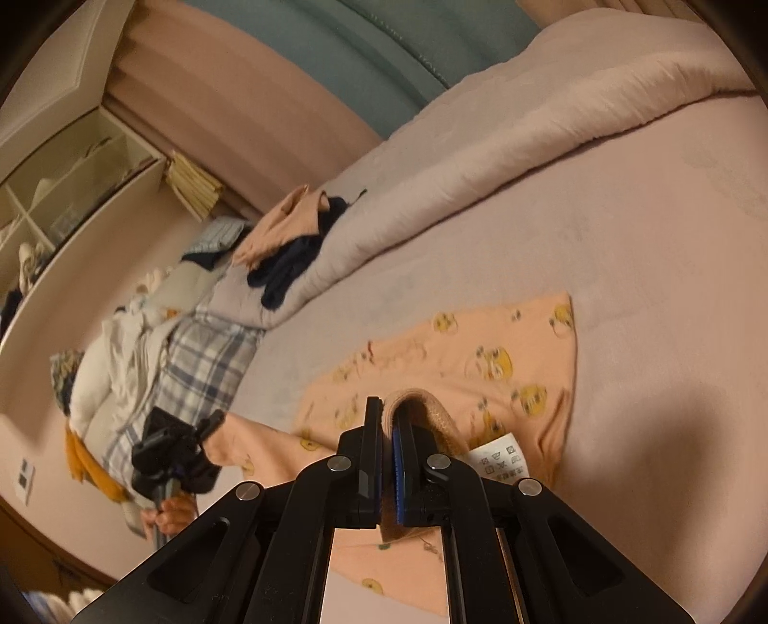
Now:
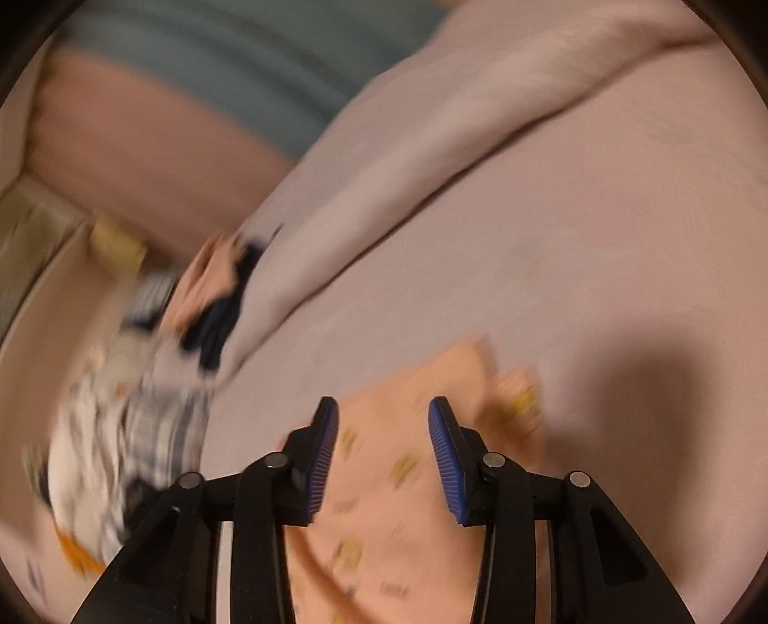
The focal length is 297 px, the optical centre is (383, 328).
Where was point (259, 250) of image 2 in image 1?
[344, 206]
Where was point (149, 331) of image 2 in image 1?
[209, 268]
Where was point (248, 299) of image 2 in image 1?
[327, 245]
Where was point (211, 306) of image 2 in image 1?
[294, 241]
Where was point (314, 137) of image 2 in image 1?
[404, 119]
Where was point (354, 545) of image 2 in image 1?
hidden
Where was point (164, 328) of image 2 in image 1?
[238, 258]
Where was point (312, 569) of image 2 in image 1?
hidden
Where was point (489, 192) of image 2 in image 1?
[559, 183]
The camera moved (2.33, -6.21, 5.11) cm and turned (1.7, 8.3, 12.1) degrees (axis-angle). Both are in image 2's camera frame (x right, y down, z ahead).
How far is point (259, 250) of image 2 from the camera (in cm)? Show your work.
Match in image 1: (344, 206)
Lens distortion: too large to triangulate
Depth ~ 56.5 cm
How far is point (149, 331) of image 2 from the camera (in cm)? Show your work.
Match in image 1: (209, 268)
Lens distortion: too large to triangulate
Depth ~ 84.6 cm
